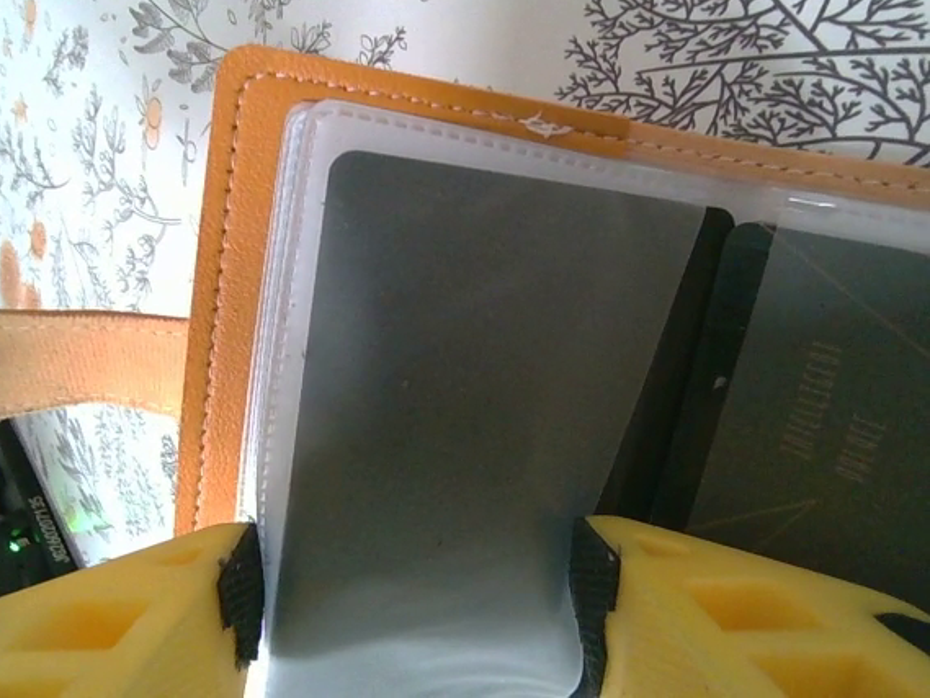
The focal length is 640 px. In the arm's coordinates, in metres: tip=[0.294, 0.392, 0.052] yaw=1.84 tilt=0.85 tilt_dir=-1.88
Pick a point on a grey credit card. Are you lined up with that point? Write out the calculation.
Grey credit card: at (489, 355)
Going straight down, the gripper lands at: (419, 548)
Error right in the image ≈ 0.014 m
Error up in the image ≈ 0.029 m
Image right, in the arm's axes = (cos(yaw), sin(yaw)) = (cos(1.84), sin(1.84)) = (-0.266, 0.964)
Image up, in the arm's axes = (-sin(yaw), cos(yaw)) = (-0.964, -0.266)
Move = error right × image right + error up × image up = 0.014 × (-0.266, 0.964) + 0.029 × (-0.964, -0.266) = (-0.032, 0.006) m
Target = tip + move = (0.294, 0.392) + (-0.032, 0.006) = (0.262, 0.398) m
Distance to move = √((-0.032)² + 0.006²) = 0.033 m
Lined up (within 0.02 m)? 0.033 ≥ 0.02, so no
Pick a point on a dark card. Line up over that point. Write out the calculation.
Dark card: at (826, 404)
Going straight down, the gripper lands at: (419, 548)
Error right in the image ≈ 0.048 m
Error up in the image ≈ 0.023 m
Image right, in the arm's axes = (cos(yaw), sin(yaw)) = (cos(1.84), sin(1.84)) = (-0.266, 0.964)
Image up, in the arm's axes = (-sin(yaw), cos(yaw)) = (-0.964, -0.266)
Move = error right × image right + error up × image up = 0.048 × (-0.266, 0.964) + 0.023 × (-0.964, -0.266) = (-0.035, 0.040) m
Target = tip + move = (0.294, 0.392) + (-0.035, 0.040) = (0.259, 0.432) m
Distance to move = √((-0.035)² + 0.040²) = 0.053 m
Lined up before the move (within 0.02 m)? 0.053 ≥ 0.02, so no
